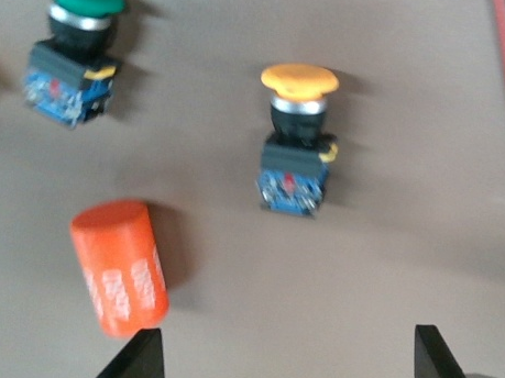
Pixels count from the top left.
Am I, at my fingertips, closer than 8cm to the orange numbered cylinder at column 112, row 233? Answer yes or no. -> No
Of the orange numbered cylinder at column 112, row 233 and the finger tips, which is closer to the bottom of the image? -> The finger tips
